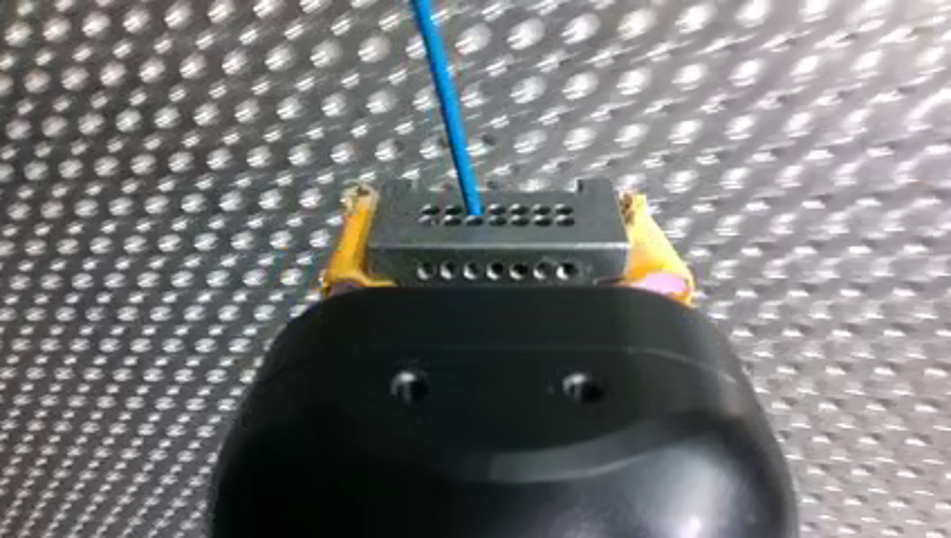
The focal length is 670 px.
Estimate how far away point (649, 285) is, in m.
0.113
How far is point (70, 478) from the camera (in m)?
0.442
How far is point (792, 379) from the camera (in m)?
0.304
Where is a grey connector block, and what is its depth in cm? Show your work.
Location: (546, 240)
Edges: (370, 234), (624, 231)
Apparent size = sqrt((624 - 370)^2 + (234 - 231)^2) = 254 px
Real size ≈ 4.3 cm
Depth = focal length * real size / apparent size = 670 * 4.3 / 254 = 11.3 cm
